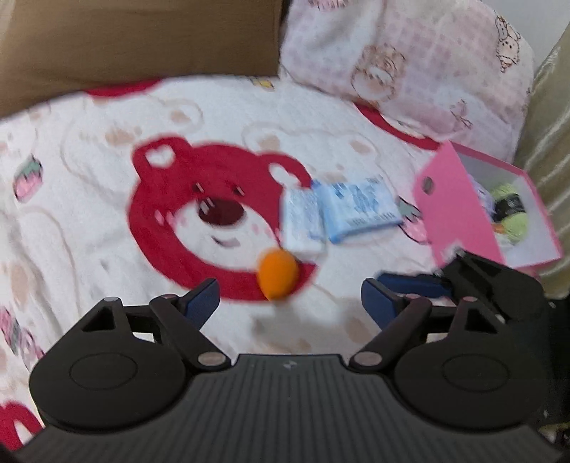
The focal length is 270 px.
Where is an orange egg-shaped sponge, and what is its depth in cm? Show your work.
Position in the image: (278, 274)
Edge pixels: (276, 249), (280, 299)
Apparent span = √((280 − 276)² + (299 − 249)²) = 50 px
True span ≈ 5.0 cm
Distance = focal length × true span / apparent span = 270 × 5.0 / 50 = 27.0 cm
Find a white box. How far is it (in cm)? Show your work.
Position in the image: (303, 221)
Edge pixels: (280, 223), (322, 225)
Apparent span = √((322 − 280)² + (225 − 223)²) = 42 px
True span ≈ 4.8 cm
Distance = focal length × true span / apparent span = 270 × 4.8 / 42 = 30.9 cm
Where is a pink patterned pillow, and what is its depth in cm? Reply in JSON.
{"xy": [410, 61], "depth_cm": 41.1}
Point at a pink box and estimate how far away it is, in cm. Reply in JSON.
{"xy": [452, 207], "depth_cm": 31.1}
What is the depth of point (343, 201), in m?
0.33
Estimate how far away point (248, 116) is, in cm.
38.3
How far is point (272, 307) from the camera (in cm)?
25.3
